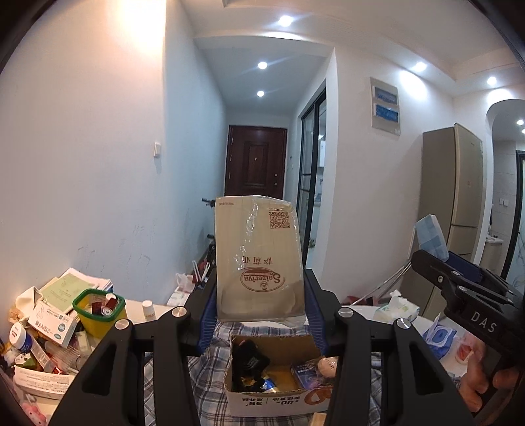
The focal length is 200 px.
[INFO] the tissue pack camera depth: 16.8 inches
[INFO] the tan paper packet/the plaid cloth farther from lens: the plaid cloth
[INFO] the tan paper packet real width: 1.8 inches
